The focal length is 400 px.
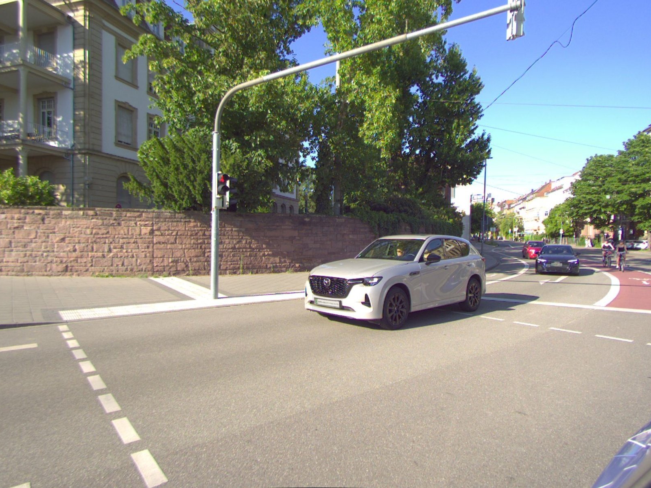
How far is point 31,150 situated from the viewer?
24.5m

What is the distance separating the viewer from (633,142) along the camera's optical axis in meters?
56.2

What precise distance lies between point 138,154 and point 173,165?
3815mm

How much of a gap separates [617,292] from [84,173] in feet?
89.9

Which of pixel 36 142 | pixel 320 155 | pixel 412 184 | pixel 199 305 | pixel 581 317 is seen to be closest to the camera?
pixel 581 317

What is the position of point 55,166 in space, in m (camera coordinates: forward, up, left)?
(25.34, 4.73, 17.22)

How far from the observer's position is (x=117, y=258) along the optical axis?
13.9m

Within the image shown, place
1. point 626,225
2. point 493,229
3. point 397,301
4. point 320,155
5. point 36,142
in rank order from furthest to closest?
point 493,229 > point 626,225 > point 36,142 > point 320,155 > point 397,301

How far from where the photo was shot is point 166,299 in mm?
9874

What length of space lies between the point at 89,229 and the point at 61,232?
2.85 ft

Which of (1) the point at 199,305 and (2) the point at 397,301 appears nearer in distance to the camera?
(2) the point at 397,301

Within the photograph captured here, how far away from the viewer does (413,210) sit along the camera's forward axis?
21776 millimetres

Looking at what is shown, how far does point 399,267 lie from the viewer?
7249mm

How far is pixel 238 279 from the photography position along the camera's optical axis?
44.9 ft

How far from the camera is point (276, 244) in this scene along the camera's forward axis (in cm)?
1614

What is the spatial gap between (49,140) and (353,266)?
26878 mm

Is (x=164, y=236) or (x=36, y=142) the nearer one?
(x=164, y=236)

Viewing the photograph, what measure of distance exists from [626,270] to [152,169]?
22.1 metres

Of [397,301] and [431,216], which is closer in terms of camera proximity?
[397,301]

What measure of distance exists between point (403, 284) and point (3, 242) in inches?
523

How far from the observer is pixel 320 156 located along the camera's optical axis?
16919 millimetres

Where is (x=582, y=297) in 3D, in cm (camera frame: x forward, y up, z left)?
(1106, -139, -692)

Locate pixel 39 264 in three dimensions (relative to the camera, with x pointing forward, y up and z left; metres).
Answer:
(13.24, -0.65, 9.52)
